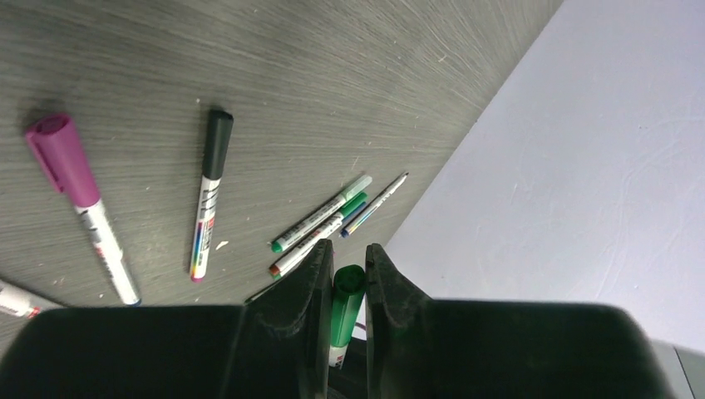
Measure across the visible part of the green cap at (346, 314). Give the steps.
Physical size ≈ 3.4 cm
Edge pixels: (344, 345), (350, 265)
Size in the image = √((350 − 344)² + (345 − 265)²) = 80 px
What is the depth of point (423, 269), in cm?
75.9
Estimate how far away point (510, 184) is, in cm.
66.1
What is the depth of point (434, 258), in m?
0.745
